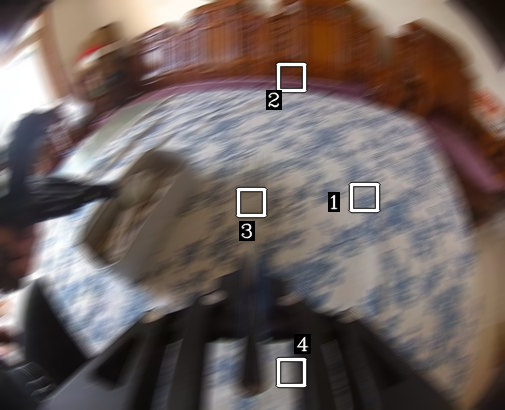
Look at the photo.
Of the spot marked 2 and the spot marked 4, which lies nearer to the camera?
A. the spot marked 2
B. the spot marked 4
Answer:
B. the spot marked 4
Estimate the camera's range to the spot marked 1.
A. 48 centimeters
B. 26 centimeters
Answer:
B. 26 centimeters
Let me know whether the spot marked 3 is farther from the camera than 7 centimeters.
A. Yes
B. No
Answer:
A. Yes
